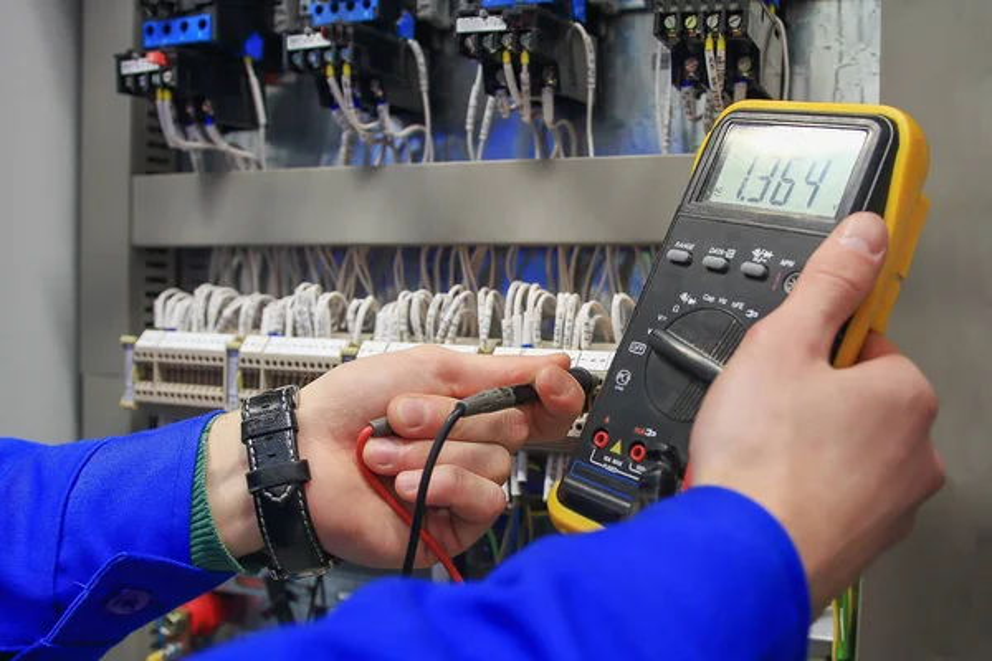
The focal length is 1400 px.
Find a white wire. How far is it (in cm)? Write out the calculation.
Position in the image: (587, 83)
Edge pixels: (581, 23), (591, 156)
Size in pixels = √((591 - 581)² + (156 - 23)²) = 133 px
True size ≈ 6.9 cm
Depth = focal length × true size / size in pixels = 1400 × 6.9 / 133 = 72.6 cm
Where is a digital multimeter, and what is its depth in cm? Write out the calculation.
Position in the image: (741, 276)
Edge pixels: (553, 518), (873, 108)
Size in pixels = √((873 - 553)² + (518 - 108)²) = 520 px
True size ≈ 18.6 cm
Depth = focal length × true size / size in pixels = 1400 × 18.6 / 520 = 50.1 cm
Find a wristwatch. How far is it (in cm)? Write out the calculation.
Position in the image: (281, 486)
Edge pixels: (263, 394), (298, 577)
Size in pixels = √((298 - 263)² + (577 - 394)²) = 186 px
True size ≈ 7.5 cm
Depth = focal length × true size / size in pixels = 1400 × 7.5 / 186 = 56.5 cm
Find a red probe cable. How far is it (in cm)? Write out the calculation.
Position in the image: (400, 508)
Edge pixels: (356, 443), (458, 582)
Size in pixels = √((458 - 356)² + (582 - 443)²) = 172 px
True size ≈ 6.9 cm
Depth = focal length × true size / size in pixels = 1400 × 6.9 / 172 = 56.2 cm
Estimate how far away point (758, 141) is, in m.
0.518
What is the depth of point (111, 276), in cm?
82.8
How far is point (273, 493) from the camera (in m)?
0.552
